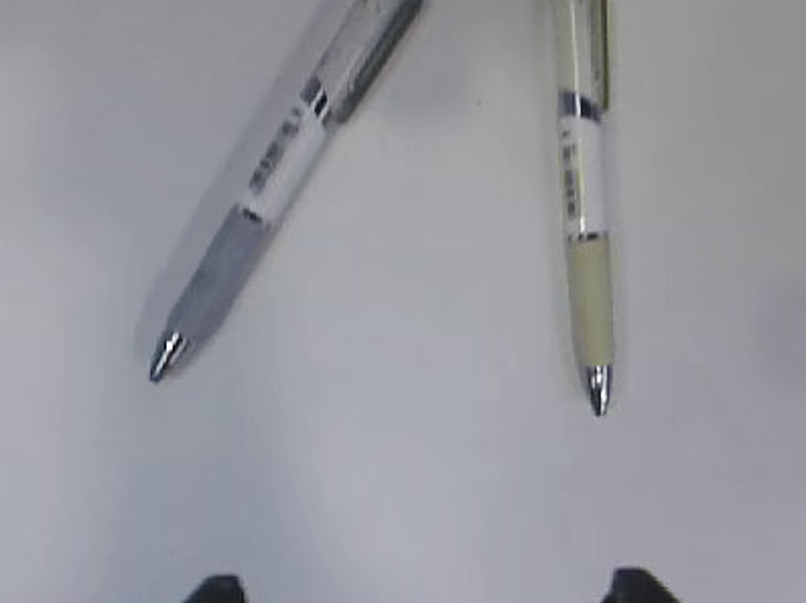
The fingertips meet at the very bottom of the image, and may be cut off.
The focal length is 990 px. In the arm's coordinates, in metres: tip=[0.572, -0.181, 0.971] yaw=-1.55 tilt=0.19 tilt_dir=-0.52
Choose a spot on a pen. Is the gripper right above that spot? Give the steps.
Pen: at (388, 5)
Where the gripper would land: (349, 322)
Error right in the picture ≈ 0.012 m
Error up in the picture ≈ 0.086 m
Picture right, in the arm's axes = (cos(yaw), sin(yaw)) = (cos(-1.55), sin(-1.55)) = (0.021, -1.000)
Picture up, in the arm's axes = (-sin(yaw), cos(yaw)) = (1.000, 0.021)
Move = error right · picture right + error up · picture up = 0.012 · (0.021, -1.000) + 0.086 · (1.000, 0.021) = (0.086, -0.010) m
Goal = tip + move = (0.572, -0.181) + (0.086, -0.010) = (0.658, -0.191) m
Distance to move = √(0.086² + (-0.010)²) = 0.087 m
Lined up (within 0.02 m)? 0.087 ≥ 0.02, so no
